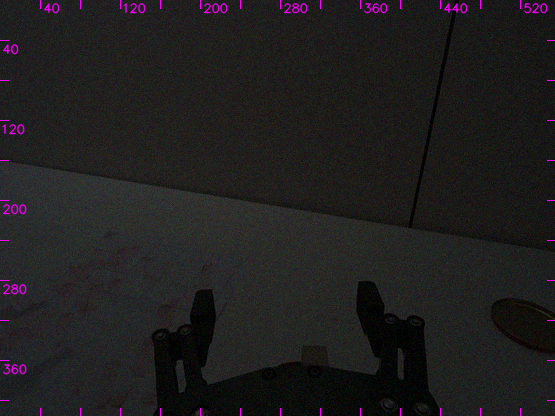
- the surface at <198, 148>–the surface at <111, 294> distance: 265 millimetres
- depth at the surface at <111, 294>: 351 millimetres
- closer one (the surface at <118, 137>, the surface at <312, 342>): The surface at <312, 342>
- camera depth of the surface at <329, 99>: 436 millimetres
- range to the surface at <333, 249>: 430 millimetres
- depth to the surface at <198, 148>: 536 millimetres
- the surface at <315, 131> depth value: 461 millimetres
